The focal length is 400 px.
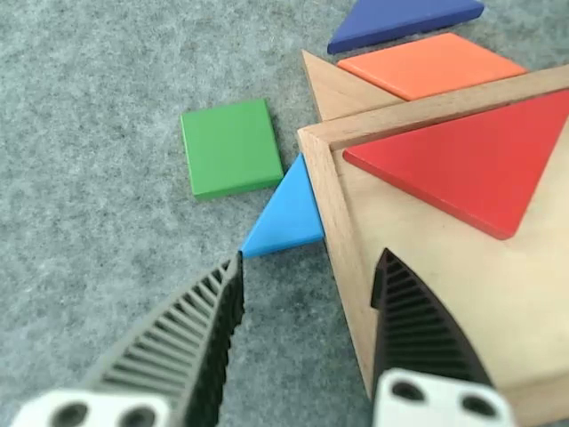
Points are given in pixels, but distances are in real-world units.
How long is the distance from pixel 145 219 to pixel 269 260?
45mm

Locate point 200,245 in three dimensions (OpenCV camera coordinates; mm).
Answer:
(-26, 13, 139)

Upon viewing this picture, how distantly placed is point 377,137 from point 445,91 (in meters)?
0.03

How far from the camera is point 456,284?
0.442ft

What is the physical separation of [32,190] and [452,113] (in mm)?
150

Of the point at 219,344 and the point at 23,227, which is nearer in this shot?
the point at 219,344

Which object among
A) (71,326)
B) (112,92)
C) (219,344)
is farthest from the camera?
(112,92)

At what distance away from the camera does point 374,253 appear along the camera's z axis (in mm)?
136

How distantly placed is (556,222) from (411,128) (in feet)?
0.19

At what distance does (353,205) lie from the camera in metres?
0.14

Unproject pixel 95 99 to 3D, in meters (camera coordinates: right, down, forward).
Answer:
(-0.067, -0.041, 0.152)

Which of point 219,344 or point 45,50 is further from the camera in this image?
point 45,50

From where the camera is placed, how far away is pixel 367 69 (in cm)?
15.3

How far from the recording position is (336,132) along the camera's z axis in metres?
0.14

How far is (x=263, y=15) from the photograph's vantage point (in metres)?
0.16

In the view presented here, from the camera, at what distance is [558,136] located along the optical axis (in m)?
0.14

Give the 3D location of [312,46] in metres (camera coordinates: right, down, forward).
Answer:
(0.015, -0.064, 0.160)

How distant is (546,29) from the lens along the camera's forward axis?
170 mm

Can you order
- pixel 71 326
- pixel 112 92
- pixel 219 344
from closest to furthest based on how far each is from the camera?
pixel 219 344, pixel 71 326, pixel 112 92

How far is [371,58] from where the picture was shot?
0.15 meters
